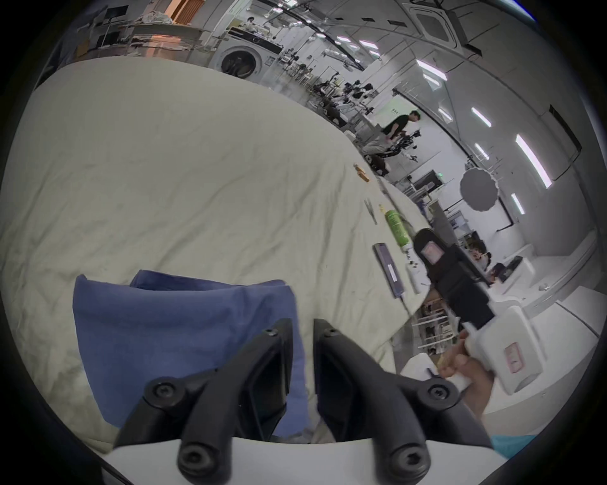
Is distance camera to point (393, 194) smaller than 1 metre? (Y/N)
N
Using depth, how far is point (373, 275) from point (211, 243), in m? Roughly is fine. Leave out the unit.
0.37
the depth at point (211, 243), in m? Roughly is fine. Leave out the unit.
0.22
